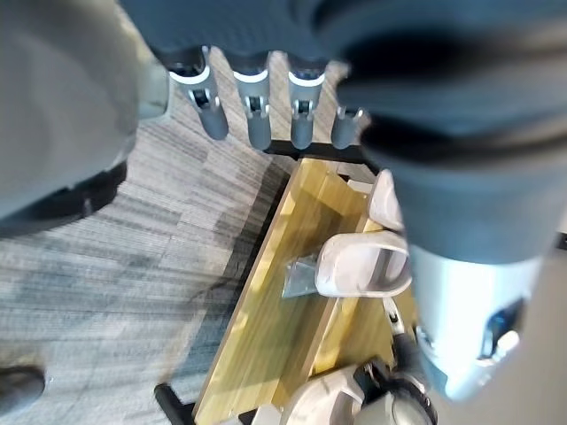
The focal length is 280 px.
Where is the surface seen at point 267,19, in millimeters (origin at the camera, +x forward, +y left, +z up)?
(63, 5, 47)

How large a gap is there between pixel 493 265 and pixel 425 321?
4.7 cm

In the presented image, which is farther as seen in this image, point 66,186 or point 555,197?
point 66,186

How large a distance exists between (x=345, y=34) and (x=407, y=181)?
1.64 inches

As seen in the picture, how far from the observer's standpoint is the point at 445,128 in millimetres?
67

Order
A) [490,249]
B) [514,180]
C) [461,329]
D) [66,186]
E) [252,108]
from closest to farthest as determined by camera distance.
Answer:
[514,180]
[490,249]
[461,329]
[252,108]
[66,186]

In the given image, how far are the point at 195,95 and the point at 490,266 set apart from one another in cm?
13.1

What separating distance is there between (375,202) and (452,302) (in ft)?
1.02

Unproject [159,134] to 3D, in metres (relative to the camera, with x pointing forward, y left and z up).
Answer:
(0.479, 0.223, 0.161)

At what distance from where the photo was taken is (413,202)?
87 millimetres

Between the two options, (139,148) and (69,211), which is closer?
(69,211)

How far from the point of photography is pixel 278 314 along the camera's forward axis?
0.64 m

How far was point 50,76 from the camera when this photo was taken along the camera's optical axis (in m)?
0.13

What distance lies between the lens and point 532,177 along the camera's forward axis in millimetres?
68

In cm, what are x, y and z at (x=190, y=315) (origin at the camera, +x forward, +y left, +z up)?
(61.1, 21.5, -19.3)

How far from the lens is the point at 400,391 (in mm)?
312

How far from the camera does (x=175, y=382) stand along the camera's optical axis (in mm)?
629

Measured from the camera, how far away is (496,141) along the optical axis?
66mm

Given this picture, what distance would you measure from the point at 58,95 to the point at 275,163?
1.789 feet

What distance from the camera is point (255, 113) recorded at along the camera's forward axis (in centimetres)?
14.4

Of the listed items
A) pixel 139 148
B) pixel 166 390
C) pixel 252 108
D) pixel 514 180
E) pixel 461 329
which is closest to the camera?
pixel 514 180

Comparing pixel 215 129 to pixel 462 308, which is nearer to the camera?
pixel 462 308

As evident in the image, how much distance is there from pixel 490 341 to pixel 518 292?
35 mm
